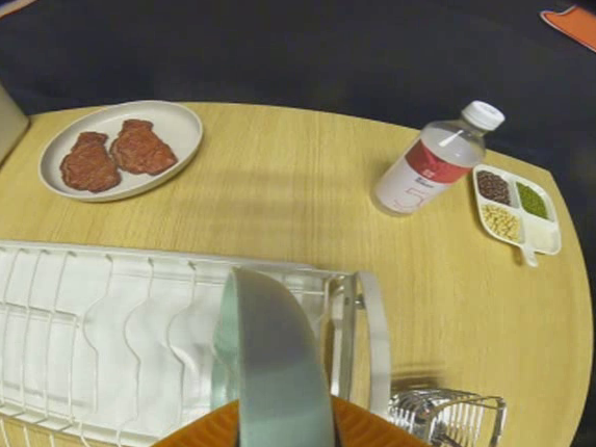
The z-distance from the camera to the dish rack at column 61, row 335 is 7.7 in.
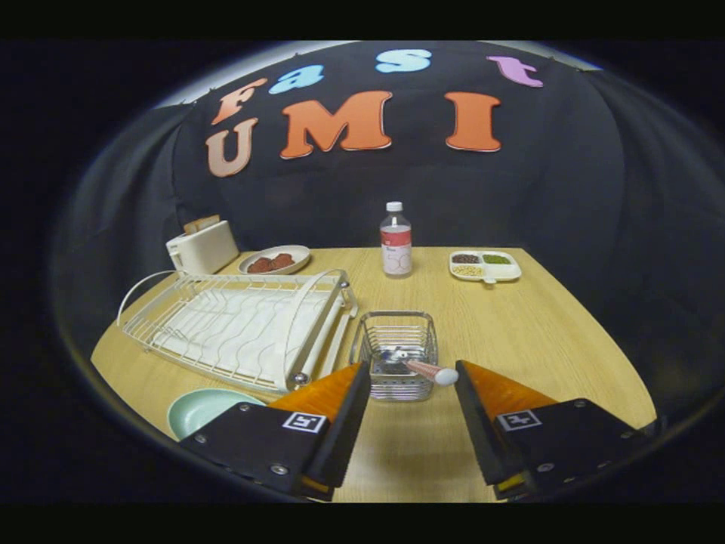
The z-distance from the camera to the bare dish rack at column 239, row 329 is 13.0 in.
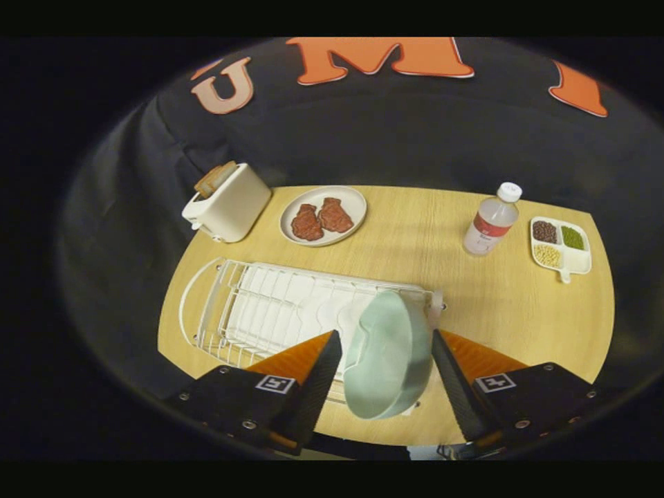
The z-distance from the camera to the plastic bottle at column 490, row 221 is 7.6 in.
